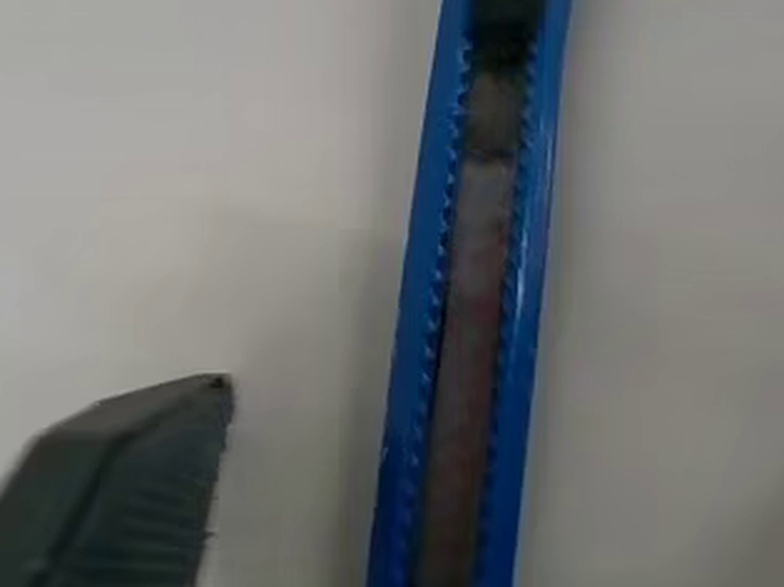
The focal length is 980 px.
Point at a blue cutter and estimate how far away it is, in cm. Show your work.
Position in the image: (444, 533)
Edge pixels: (405, 275), (541, 290)
Size in pixels = √((541 − 405)² + (290 − 275)²) = 137 px
Physical size ≈ 1.4 cm
Depth = focal length × physical size / size in pixels = 980 × 1.4 / 137 = 10.0 cm
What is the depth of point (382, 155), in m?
0.114
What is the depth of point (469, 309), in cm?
10.3
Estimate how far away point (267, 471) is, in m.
0.104
